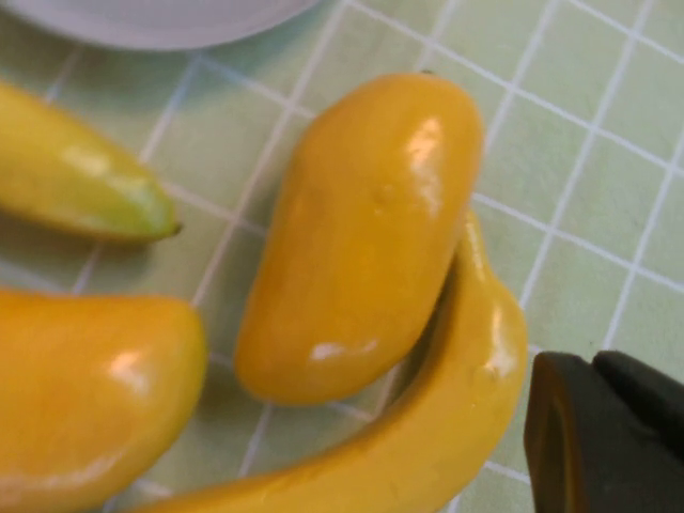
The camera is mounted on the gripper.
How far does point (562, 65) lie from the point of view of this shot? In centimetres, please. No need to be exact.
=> Approx. 29 cm
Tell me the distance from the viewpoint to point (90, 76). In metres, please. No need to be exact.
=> Approx. 0.25 m
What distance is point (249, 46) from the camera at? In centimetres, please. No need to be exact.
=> Approx. 26 cm
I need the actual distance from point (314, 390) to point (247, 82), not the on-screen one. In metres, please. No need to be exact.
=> Approx. 0.13 m
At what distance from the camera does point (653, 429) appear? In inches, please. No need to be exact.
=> Approx. 3 in
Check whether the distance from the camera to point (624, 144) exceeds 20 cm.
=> Yes
